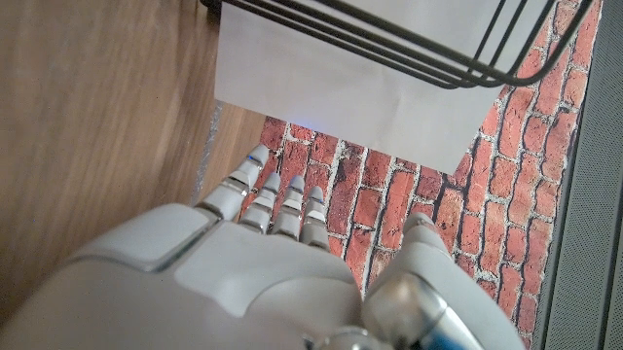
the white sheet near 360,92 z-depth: 0.17 metres.
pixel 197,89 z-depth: 0.20 metres.
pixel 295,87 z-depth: 0.17 metres.
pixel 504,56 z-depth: 0.16 metres.
